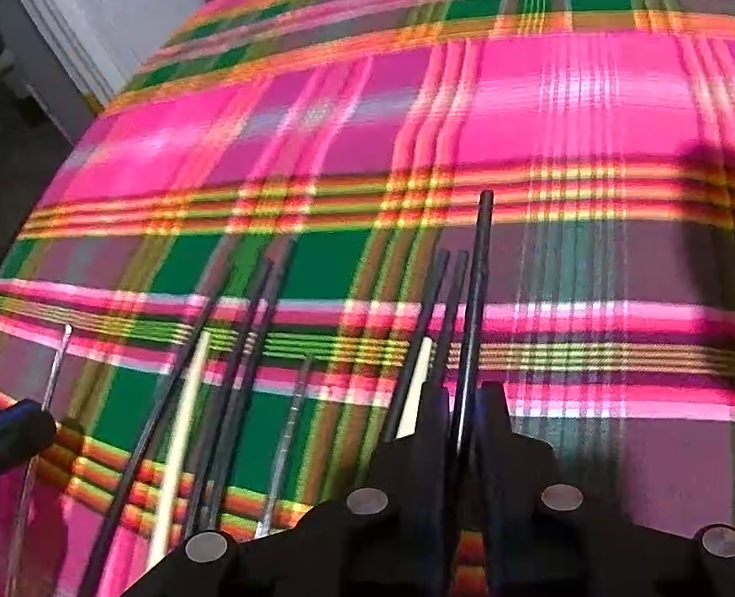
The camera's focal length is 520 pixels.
How far away from the viewer does the black chopstick at (480, 261) sit (inches)?
6.4

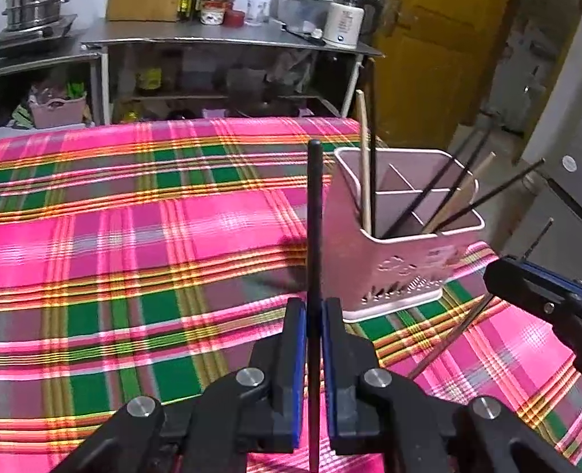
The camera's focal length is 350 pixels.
How far away from the viewer does the pink divided utensil holder at (403, 268) sit (inches)?
12.5

